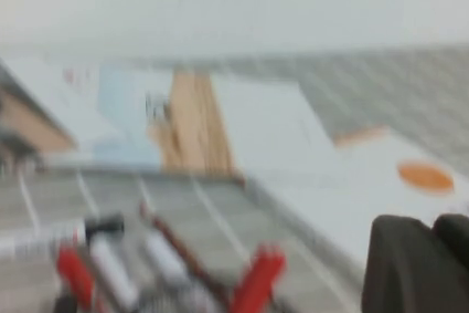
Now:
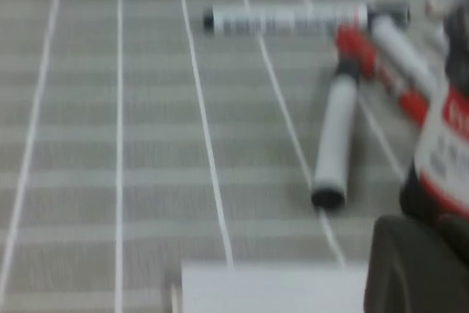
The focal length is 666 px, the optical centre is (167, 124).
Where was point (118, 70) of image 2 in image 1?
out of view
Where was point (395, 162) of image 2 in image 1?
out of view
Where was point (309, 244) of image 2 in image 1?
out of view
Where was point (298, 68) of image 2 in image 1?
[19, 308]
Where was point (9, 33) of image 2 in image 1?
out of view
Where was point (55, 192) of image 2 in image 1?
out of view
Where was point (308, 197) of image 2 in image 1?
out of view
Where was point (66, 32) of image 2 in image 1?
out of view
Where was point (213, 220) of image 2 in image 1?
out of view
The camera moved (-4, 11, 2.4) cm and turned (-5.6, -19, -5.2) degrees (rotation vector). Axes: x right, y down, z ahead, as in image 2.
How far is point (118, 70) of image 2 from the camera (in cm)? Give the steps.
Same point in image 1: out of view, so can't triangulate
Depth ≈ 42.4 cm
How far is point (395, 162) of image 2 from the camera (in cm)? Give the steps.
Same point in image 1: out of view, so can't triangulate
Depth ≈ 35.5 cm
